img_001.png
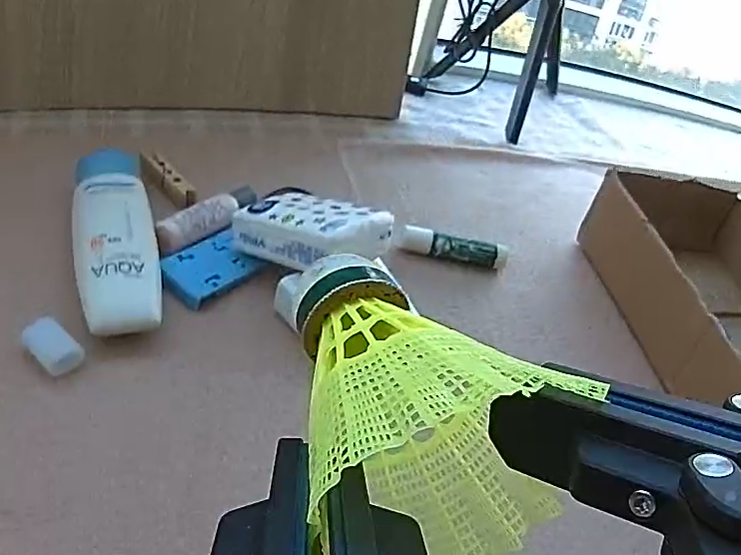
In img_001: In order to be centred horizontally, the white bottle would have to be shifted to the right.
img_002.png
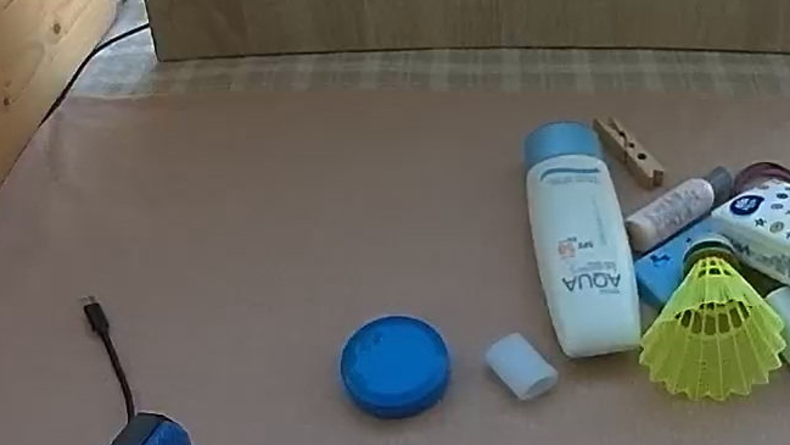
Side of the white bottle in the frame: right.
